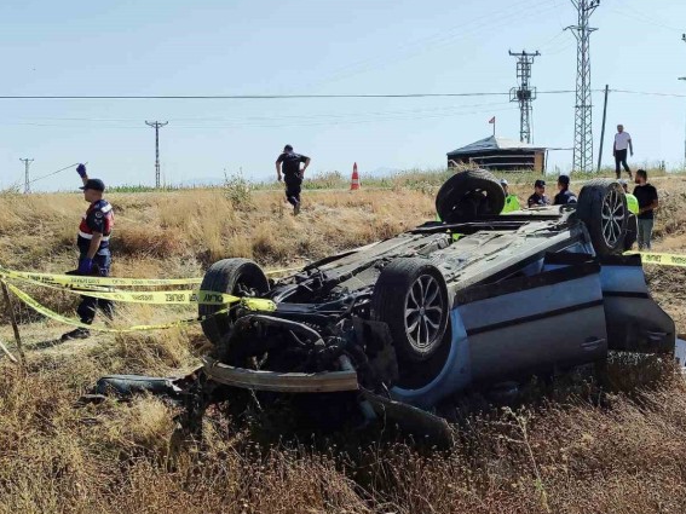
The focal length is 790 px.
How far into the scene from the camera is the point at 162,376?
676 cm

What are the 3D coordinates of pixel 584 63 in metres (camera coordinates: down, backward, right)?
(-9.46, -38.25, 11.83)

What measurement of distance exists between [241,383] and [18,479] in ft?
4.09

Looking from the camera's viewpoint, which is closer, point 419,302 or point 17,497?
point 17,497

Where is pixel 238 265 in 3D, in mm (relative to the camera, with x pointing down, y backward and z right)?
(59, -5464, -719)

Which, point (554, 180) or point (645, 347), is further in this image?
point (554, 180)

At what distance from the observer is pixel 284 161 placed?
46.2ft

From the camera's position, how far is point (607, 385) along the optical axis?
5459 millimetres

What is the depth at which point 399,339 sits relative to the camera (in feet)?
14.5

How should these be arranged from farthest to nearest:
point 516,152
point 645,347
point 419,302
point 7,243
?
point 516,152
point 7,243
point 645,347
point 419,302

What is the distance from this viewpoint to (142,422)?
5.19 metres

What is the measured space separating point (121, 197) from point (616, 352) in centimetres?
1064

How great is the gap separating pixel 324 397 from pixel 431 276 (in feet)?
3.30

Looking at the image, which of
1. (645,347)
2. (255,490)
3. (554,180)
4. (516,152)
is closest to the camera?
(255,490)

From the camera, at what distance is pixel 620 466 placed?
388cm

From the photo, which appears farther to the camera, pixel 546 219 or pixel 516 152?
pixel 516 152

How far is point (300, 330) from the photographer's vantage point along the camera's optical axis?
182 inches

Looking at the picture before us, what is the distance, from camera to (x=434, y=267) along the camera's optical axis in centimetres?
468

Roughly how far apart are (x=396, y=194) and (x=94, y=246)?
9.26 meters

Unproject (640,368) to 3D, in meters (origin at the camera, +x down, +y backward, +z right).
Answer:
(0.78, -5.47, 2.09)

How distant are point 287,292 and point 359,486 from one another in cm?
160

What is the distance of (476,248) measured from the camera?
5834 millimetres

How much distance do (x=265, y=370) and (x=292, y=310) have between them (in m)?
0.40
